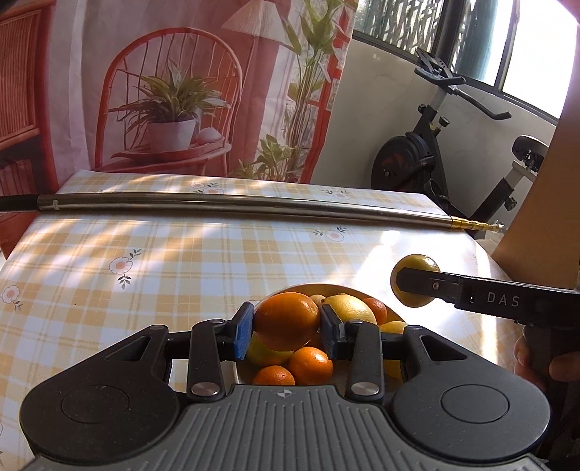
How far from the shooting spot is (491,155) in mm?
1005

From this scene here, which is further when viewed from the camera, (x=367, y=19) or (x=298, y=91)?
(x=367, y=19)

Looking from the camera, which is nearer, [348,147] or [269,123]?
[269,123]

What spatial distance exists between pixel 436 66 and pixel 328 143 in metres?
0.79

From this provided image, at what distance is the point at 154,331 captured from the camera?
0.295 feet

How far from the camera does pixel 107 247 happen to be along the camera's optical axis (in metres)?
0.31

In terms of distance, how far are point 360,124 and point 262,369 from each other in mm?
1570

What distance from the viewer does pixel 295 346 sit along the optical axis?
138 millimetres

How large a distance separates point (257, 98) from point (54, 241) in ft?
2.32

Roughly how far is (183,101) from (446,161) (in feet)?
4.37

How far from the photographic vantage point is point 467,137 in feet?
3.69

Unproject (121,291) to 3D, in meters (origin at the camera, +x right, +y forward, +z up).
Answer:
(-0.186, 0.265, -0.053)

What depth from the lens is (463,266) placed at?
1.487 ft

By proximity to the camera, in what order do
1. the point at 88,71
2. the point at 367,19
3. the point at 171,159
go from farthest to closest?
the point at 367,19 > the point at 171,159 > the point at 88,71

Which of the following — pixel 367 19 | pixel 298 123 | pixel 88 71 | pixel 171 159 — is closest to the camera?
pixel 88 71

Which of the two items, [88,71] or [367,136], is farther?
[367,136]

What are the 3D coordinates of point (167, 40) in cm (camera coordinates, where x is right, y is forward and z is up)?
(-27.3, 45.0, 47.5)

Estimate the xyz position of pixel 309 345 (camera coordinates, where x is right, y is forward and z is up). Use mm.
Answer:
(23, 239, -92)

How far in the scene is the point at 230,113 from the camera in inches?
28.91

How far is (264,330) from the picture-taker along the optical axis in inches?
5.40

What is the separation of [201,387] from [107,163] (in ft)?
2.23

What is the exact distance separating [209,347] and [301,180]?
1.17 metres

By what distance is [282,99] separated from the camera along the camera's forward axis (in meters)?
0.84
